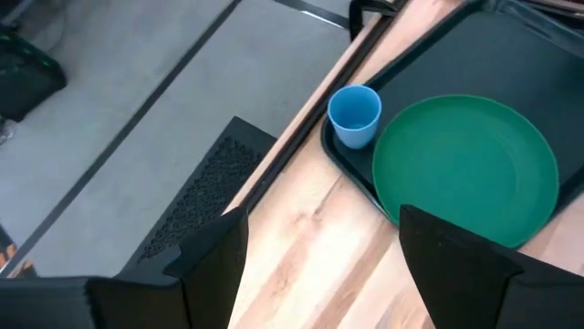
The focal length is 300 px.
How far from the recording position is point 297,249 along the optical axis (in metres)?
0.497

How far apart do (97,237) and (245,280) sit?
4.761 ft

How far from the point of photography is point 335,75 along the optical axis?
1.937ft

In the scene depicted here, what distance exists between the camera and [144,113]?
1799mm

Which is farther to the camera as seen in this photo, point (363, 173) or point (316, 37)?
point (316, 37)

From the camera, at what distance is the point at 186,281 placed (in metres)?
0.060

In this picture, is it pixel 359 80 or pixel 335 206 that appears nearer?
pixel 335 206

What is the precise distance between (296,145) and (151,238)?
1.933 ft

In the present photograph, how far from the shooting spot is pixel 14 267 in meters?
1.619

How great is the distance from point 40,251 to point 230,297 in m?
2.107

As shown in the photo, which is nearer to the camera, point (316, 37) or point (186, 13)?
point (316, 37)

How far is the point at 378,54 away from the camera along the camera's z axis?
0.594m

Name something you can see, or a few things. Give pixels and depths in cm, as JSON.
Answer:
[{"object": "cup", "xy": [354, 115], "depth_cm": 51.1}]

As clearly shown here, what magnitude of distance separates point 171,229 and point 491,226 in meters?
0.790

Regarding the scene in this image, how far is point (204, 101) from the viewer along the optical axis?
1723mm

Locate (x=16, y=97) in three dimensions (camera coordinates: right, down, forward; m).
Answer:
(-1.828, -0.462, 1.925)

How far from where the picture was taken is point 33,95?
197.1cm

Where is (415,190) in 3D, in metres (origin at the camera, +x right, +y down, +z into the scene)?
(0.196, 0.037, 0.478)
